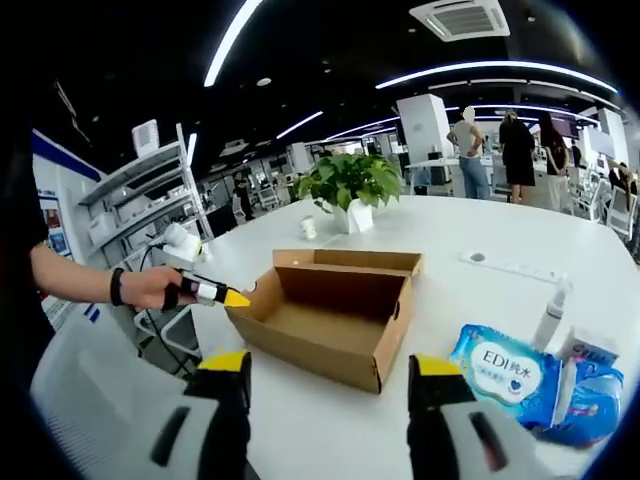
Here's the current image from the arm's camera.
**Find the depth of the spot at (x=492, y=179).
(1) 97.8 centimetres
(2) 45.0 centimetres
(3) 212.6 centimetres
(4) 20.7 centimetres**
3

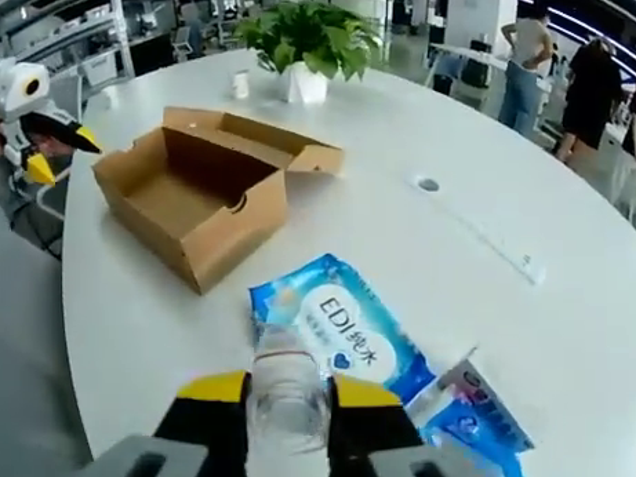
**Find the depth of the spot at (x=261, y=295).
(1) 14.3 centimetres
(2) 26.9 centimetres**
2

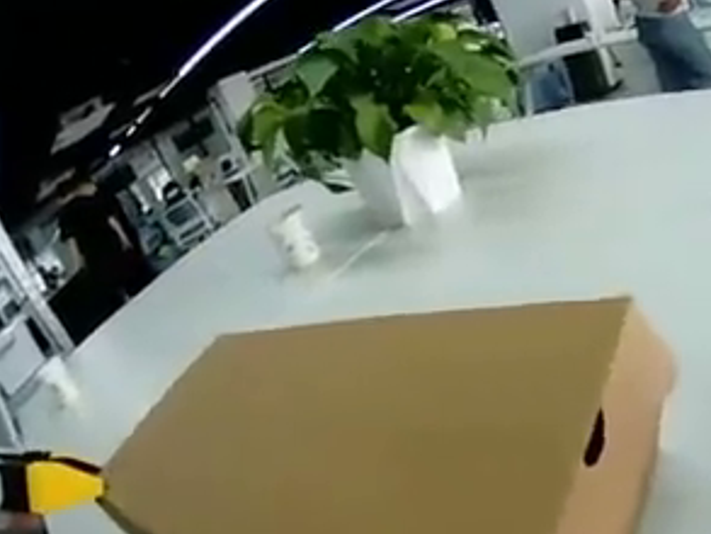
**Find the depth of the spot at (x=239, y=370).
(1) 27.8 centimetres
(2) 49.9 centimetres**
1

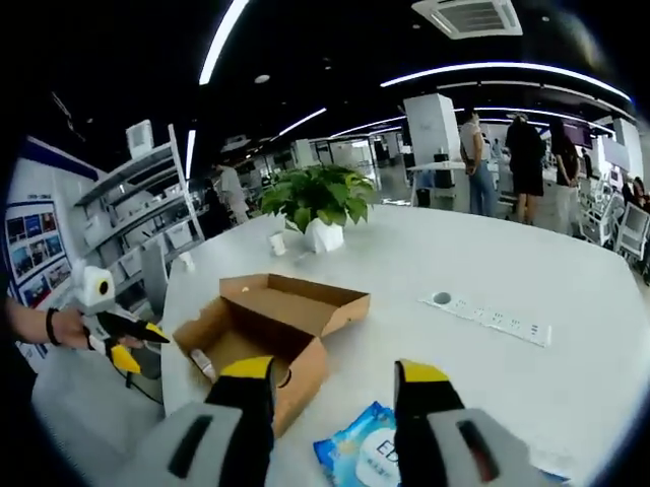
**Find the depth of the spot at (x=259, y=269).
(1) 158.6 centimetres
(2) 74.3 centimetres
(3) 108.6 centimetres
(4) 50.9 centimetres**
2

